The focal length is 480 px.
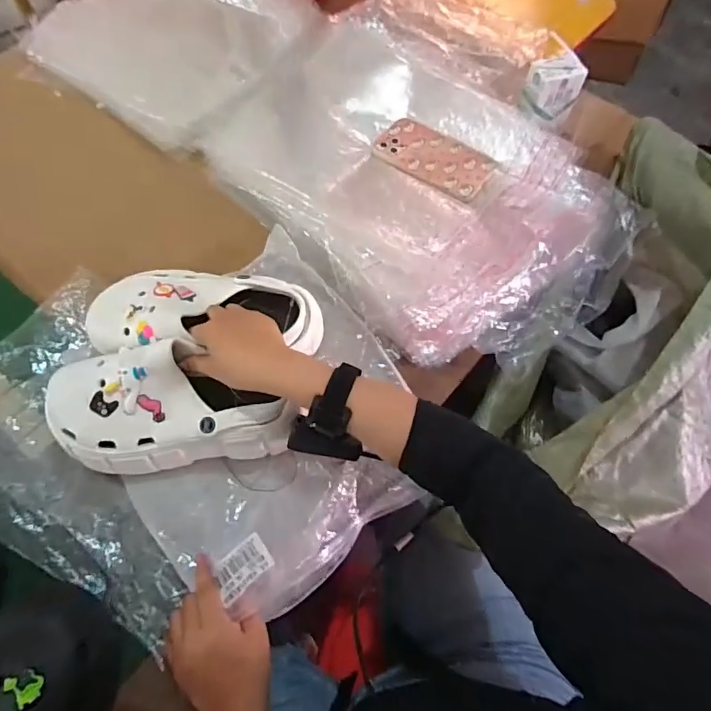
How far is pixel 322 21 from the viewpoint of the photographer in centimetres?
72.7

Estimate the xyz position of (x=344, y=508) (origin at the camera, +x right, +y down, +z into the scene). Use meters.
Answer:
(-0.011, 0.152, 0.481)

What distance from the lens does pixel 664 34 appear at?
4.902 ft

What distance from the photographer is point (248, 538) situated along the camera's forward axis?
1.525 feet

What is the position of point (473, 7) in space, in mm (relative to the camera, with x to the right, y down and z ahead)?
(208, -612, 847)

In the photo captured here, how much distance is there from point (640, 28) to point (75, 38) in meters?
1.56

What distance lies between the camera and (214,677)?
408mm

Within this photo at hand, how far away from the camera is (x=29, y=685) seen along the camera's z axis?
0.36 metres

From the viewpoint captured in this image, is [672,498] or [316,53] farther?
[316,53]

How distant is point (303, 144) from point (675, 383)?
55.7 centimetres

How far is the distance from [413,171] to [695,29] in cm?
140.5

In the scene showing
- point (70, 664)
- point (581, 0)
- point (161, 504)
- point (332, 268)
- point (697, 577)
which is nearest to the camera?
point (70, 664)

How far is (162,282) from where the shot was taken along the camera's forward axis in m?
0.53

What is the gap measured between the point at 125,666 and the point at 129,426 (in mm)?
212

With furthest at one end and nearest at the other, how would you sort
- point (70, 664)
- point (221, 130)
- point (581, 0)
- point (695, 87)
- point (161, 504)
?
point (695, 87), point (581, 0), point (221, 130), point (161, 504), point (70, 664)

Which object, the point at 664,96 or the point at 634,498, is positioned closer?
the point at 634,498

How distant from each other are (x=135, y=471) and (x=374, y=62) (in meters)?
0.64

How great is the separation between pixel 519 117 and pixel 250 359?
471 mm

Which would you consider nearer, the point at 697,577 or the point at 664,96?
the point at 697,577

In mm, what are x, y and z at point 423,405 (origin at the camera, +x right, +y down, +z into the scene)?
(60, 43, 421)

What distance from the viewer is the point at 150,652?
440 millimetres

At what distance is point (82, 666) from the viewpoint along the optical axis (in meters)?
0.40

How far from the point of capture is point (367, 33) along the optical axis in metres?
0.72
